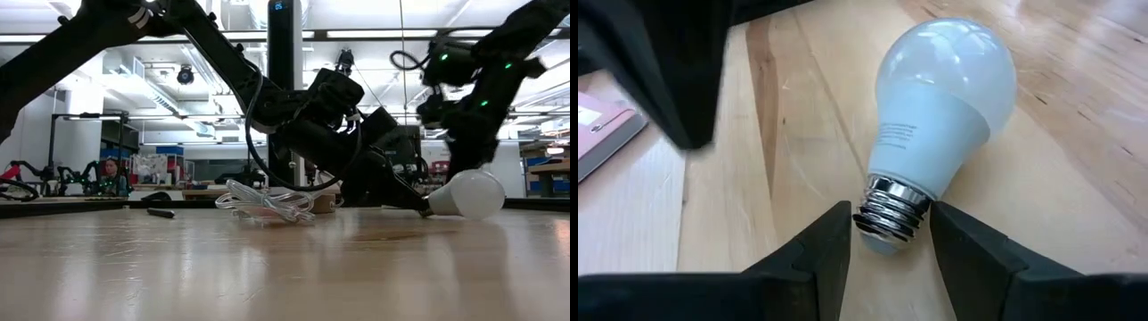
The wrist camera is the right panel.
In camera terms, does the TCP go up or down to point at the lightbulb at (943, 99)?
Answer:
That's a move up.
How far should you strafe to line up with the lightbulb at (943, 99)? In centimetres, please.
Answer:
1.7 cm to the right or so.
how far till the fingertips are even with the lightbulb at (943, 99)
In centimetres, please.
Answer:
Looks like 0.6 cm.
